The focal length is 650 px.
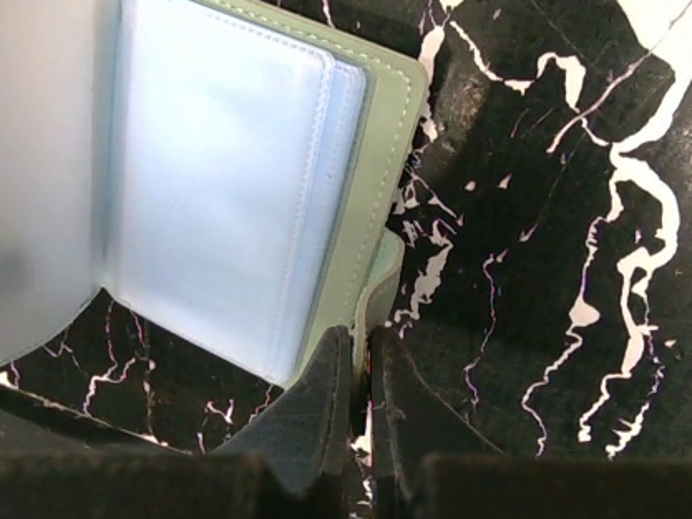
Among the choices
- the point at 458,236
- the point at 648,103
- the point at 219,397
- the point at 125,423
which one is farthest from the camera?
the point at 125,423

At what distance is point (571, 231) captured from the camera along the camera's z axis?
6.01 inches

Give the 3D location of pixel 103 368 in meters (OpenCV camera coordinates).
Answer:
(-0.086, 0.039, 0.234)

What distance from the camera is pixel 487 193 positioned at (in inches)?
6.14

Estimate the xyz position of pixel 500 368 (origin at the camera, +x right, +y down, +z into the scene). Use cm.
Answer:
(4.2, 3.0, 17.6)

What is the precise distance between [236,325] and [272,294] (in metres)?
0.017

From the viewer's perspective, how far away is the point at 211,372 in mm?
216

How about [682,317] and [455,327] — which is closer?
[682,317]

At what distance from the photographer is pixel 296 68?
142 millimetres

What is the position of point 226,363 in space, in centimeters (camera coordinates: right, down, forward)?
(-3.8, 3.4, 21.2)

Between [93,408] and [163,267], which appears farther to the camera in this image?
[93,408]

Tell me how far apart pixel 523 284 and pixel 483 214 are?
0.83 inches

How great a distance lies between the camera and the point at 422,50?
0.481ft

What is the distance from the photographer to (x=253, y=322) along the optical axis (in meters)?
0.178

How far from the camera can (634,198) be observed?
0.473 ft

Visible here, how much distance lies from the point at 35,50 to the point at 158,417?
5.48 inches

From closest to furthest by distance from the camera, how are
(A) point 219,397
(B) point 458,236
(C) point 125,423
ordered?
(B) point 458,236, (A) point 219,397, (C) point 125,423

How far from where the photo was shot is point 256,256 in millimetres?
168

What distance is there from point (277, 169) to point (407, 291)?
49 millimetres

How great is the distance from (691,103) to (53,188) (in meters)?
0.147

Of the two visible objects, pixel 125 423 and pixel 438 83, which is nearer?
pixel 438 83

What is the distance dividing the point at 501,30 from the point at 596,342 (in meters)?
0.080

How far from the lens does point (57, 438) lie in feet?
0.889
